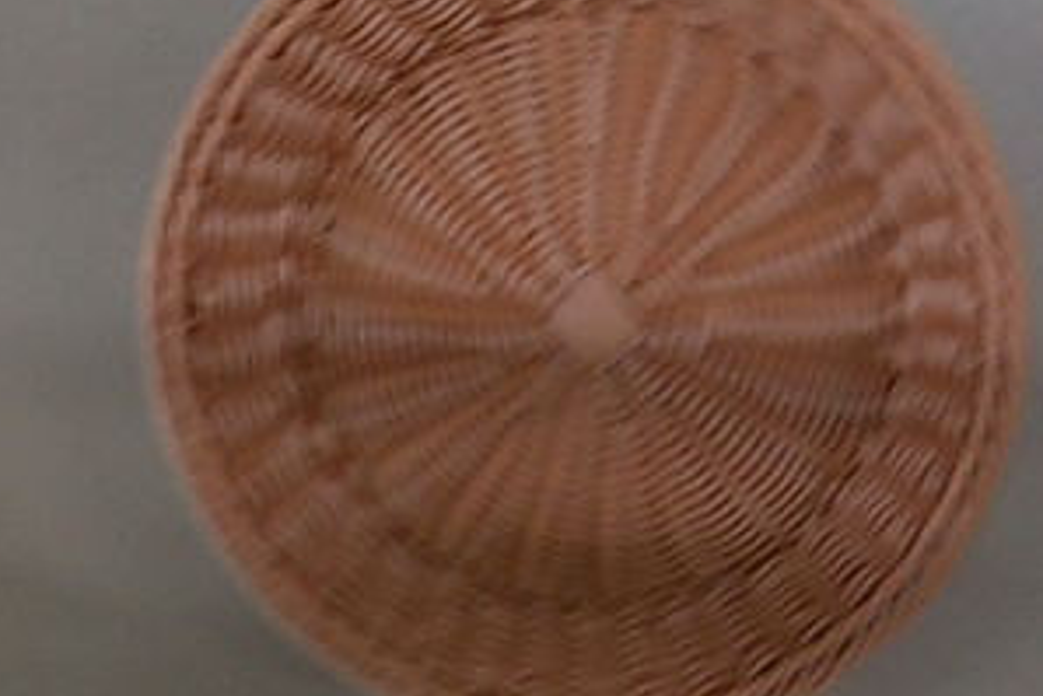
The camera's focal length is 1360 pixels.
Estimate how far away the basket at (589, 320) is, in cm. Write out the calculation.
True span ≈ 28.8 cm
Edges: (148, 311), (1023, 311)
Span in pixels = 1023 - 148 = 875 px
Distance = focal length × true span / span in pixels = 1360 × 28.8 / 875 = 44.8 cm
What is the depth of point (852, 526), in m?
0.480
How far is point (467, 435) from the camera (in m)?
0.502
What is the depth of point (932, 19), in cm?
47.4
